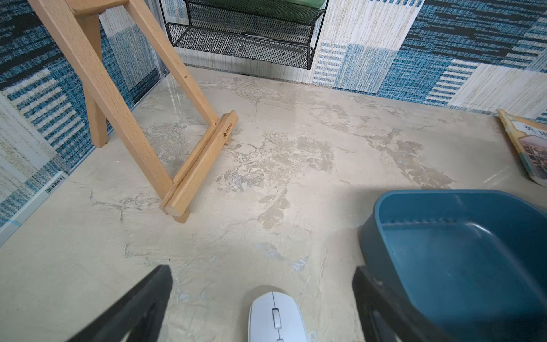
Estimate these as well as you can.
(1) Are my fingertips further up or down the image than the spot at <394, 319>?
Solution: Up
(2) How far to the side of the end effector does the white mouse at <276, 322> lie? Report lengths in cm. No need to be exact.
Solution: 1cm to the right
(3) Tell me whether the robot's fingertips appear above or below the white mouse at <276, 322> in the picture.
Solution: Above
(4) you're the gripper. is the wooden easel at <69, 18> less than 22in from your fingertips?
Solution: Yes
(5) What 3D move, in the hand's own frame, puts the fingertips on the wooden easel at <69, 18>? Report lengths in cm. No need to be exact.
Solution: 16cm to the left; 12cm up; 13cm forward
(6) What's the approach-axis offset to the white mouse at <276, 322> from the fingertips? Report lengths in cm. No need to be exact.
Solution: About 4cm
